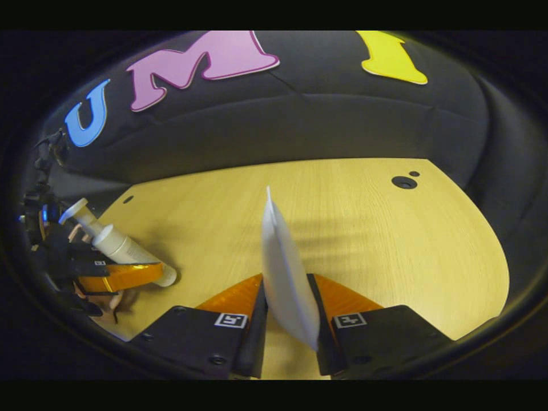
Answer this for the image: the wooden table at pixel column 378, row 228 closer to the camera than the point at column 420, row 188? Answer: Yes.
I'd like the distance from the camera to the point at column 165, row 302. Answer: 16.7cm.
From the camera's viewpoint, is the point at column 378, row 127 closer in than the point at column 185, row 249? Answer: No.
What distance is there between the point at column 165, row 302 and the wooden table at pixel column 378, row 228? Answer: 33.1cm.
Estimate the true distance between the point at column 420, row 188 and the point at column 339, row 267. Answer: 26.5cm.
Where along the depth axis is the point at column 419, row 168, counting from the camera? Answer: 30.2cm.
